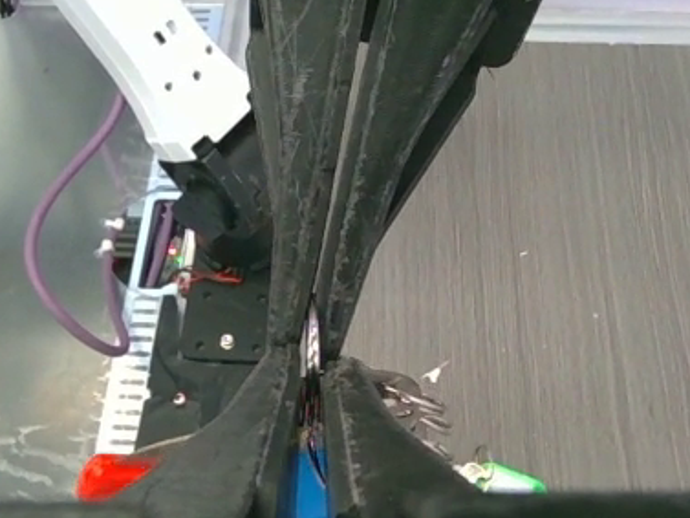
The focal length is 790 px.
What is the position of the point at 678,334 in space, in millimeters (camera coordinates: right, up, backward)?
(237, -54, -569)

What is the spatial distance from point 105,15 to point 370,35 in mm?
333

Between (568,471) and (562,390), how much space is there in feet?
0.184

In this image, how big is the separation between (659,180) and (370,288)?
0.249m

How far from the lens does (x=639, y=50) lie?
2.311 ft

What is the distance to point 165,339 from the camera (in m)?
0.565

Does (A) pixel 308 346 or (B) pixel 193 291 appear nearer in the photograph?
(A) pixel 308 346

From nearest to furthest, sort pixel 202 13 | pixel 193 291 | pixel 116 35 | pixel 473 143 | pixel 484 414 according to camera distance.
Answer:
1. pixel 116 35
2. pixel 484 414
3. pixel 193 291
4. pixel 473 143
5. pixel 202 13

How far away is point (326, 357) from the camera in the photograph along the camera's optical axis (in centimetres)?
13.8

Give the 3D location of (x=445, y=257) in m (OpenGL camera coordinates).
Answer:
(0.076, 0.001, -0.601)

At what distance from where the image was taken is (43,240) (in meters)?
0.612

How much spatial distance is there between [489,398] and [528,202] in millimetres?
167

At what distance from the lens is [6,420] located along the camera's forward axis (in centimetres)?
53.8

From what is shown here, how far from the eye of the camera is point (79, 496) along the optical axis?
1.561 ft

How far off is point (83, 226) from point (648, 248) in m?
0.436

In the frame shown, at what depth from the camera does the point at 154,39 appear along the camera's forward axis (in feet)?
1.450

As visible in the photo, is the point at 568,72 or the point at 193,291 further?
the point at 568,72

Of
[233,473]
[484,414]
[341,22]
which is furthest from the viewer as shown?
[484,414]

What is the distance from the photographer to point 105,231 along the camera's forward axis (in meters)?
0.615

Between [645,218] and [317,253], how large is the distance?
0.536m

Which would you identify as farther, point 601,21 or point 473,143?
point 601,21

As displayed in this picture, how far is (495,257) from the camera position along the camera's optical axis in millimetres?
601

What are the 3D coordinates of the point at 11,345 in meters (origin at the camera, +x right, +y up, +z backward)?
(-0.242, -0.063, -0.567)
